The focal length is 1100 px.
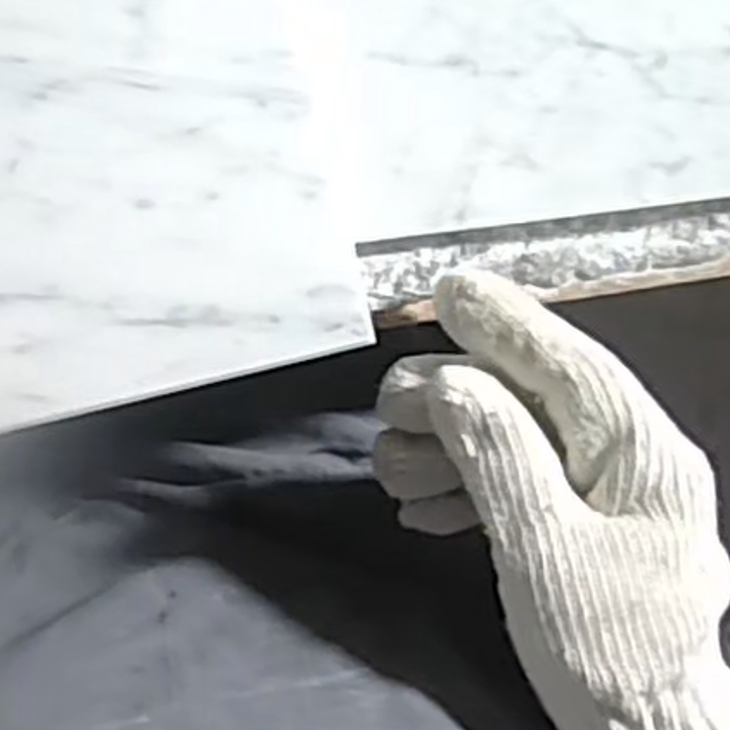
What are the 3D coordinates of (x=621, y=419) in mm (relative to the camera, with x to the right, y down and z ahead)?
(70, 14, 325)

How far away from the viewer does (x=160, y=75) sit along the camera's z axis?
0.294 metres

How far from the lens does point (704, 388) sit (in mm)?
1271

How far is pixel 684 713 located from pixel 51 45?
24.7cm

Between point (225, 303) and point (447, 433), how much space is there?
7.7 centimetres

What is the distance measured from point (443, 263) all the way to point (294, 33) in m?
0.090

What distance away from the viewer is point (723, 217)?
376 mm

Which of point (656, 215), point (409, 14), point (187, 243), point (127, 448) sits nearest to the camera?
point (187, 243)

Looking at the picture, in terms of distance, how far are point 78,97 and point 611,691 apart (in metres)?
0.213

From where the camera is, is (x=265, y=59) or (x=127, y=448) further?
(x=127, y=448)

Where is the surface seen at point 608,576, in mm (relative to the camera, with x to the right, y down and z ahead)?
(63, 55, 315)

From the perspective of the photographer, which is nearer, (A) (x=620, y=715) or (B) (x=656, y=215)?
(A) (x=620, y=715)

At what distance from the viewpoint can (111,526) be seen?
0.411 meters

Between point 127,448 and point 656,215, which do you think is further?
point 127,448

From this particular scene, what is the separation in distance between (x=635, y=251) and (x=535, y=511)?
0.102 m

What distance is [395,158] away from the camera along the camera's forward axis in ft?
1.095

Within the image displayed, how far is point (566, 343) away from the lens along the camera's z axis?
1.080 ft

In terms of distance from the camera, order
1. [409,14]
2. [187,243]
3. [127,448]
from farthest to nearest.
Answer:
[127,448], [409,14], [187,243]

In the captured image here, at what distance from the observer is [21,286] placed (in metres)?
0.292

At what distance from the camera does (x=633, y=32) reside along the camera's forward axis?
352mm

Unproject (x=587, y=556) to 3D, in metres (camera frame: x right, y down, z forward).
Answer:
(0.058, 0.050, 0.316)

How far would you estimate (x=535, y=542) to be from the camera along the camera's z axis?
1.047 feet

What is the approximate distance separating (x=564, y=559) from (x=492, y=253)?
0.098 meters
